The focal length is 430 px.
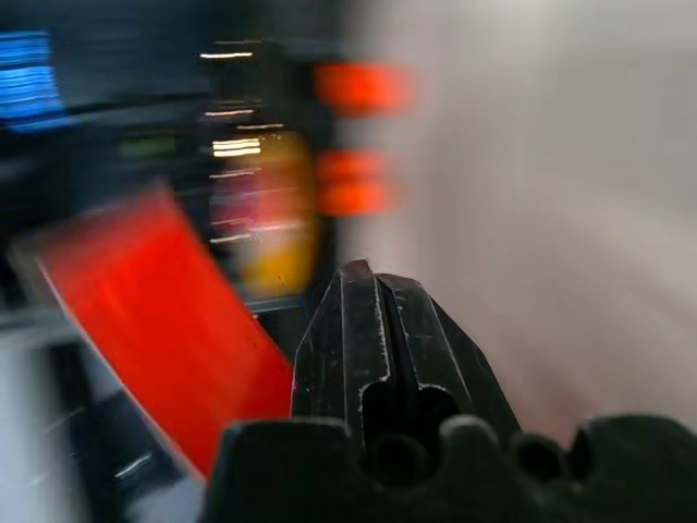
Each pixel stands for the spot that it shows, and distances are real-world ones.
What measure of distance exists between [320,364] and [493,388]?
2.6cm

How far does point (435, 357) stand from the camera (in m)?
0.067

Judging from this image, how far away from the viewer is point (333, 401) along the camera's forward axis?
0.198 feet

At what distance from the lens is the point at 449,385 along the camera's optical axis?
6.3 centimetres

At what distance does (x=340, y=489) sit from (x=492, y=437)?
0.021 meters

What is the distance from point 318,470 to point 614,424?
0.126 feet

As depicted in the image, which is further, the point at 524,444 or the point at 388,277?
the point at 388,277

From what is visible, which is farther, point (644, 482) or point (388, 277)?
point (388, 277)

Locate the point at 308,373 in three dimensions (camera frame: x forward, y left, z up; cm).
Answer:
(6.7, 0.5, -1.7)

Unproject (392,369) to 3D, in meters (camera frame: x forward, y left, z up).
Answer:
(0.064, -0.007, -0.016)

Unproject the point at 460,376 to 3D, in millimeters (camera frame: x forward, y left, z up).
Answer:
(64, -18, -17)

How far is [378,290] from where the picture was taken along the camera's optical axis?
0.260ft

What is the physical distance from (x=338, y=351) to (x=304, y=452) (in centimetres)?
1.9

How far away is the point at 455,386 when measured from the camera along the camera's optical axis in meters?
0.063

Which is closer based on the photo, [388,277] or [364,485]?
[364,485]

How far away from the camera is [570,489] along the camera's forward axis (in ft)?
0.160

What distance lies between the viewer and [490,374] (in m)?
0.066

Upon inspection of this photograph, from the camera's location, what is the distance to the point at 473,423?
5.6 centimetres

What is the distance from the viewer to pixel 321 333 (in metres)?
0.073
